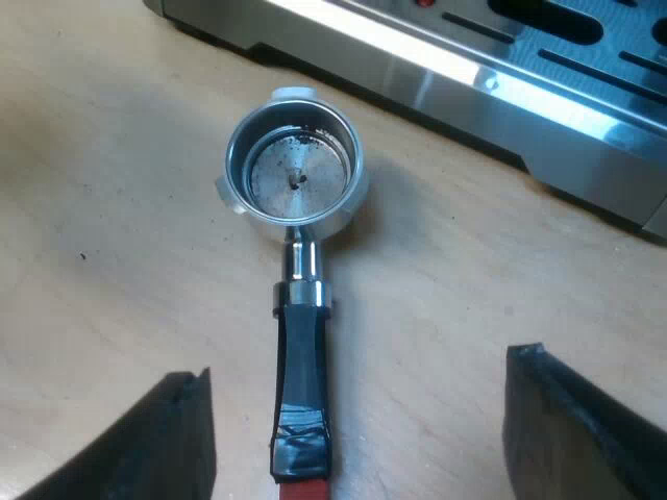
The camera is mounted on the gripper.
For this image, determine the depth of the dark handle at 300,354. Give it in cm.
26.8 cm.
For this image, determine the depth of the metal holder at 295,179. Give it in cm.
28.8 cm.
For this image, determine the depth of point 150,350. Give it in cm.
30.7 cm.
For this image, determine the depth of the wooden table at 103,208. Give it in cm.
33.8 cm.
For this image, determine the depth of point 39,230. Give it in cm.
33.5 cm.
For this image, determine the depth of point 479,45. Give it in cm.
29.8 cm.
